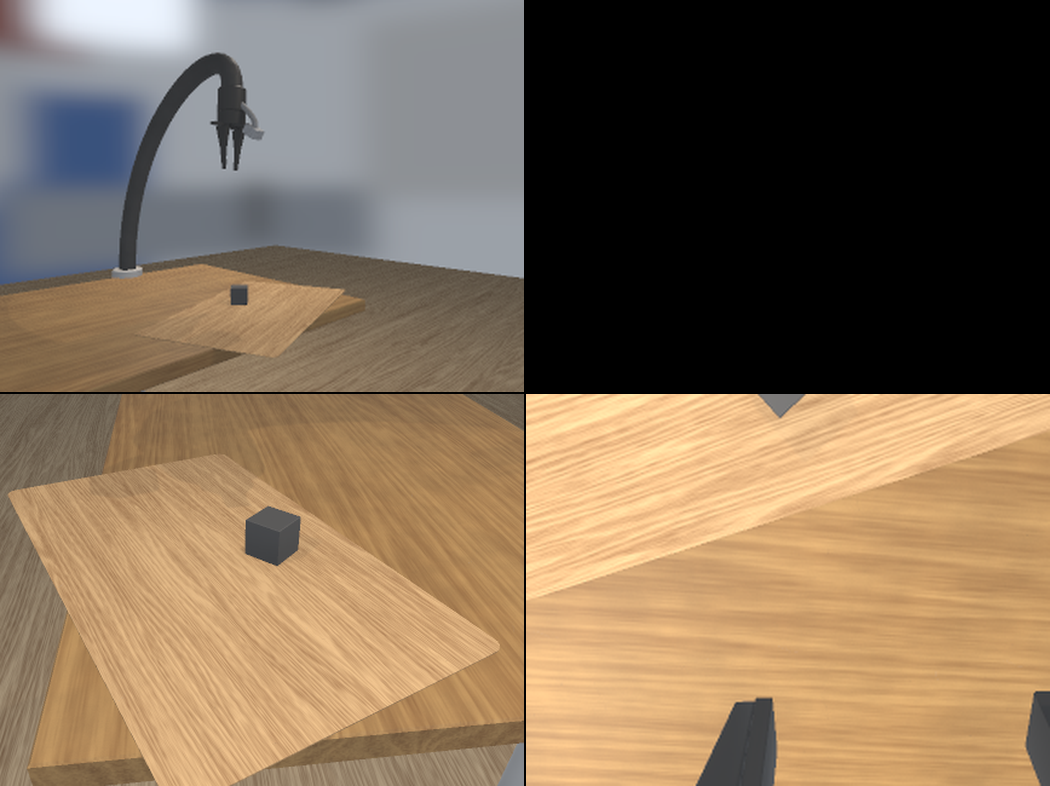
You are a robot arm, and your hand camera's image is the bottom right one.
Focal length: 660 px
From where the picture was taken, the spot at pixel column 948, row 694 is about 47 cm away.
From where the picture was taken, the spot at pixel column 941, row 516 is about 41 cm away.
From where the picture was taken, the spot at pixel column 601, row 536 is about 41 cm away.
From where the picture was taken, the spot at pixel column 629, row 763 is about 49 cm away.
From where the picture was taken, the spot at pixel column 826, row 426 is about 38 cm away.
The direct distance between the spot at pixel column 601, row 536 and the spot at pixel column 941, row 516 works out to 21 cm.
